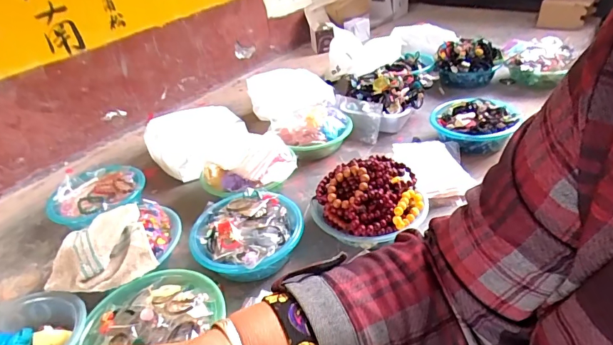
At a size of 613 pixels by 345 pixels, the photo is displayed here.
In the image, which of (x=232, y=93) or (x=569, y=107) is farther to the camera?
(x=232, y=93)

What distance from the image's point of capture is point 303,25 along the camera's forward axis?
2.12 metres

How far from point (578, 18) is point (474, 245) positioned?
81.08 inches

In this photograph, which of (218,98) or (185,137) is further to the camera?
(218,98)

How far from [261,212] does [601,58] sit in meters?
0.69

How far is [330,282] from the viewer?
312 millimetres

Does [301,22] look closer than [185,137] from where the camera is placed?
No

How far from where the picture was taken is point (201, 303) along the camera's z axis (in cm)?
67.4

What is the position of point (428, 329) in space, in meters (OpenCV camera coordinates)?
(0.092, 0.118, 0.304)

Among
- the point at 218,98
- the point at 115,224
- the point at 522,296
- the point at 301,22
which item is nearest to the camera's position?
the point at 522,296

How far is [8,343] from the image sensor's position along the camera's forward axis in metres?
0.70

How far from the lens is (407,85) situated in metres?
1.23

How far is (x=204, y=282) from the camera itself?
0.73 metres

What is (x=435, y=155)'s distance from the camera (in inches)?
42.84

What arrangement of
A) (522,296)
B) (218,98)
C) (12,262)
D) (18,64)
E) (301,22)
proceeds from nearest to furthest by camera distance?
(522,296) → (12,262) → (18,64) → (218,98) → (301,22)

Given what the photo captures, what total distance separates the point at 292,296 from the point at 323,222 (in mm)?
547

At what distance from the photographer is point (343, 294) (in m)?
0.30

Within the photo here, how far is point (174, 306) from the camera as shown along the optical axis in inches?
26.62

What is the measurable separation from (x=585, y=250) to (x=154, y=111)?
1586 millimetres

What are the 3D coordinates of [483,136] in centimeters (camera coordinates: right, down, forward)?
(44.8, -9.1, 102.8)

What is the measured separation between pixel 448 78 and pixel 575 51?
0.39 metres

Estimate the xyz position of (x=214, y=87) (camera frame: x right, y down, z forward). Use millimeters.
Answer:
(-394, -366, 1748)

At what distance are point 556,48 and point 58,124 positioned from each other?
1623 millimetres
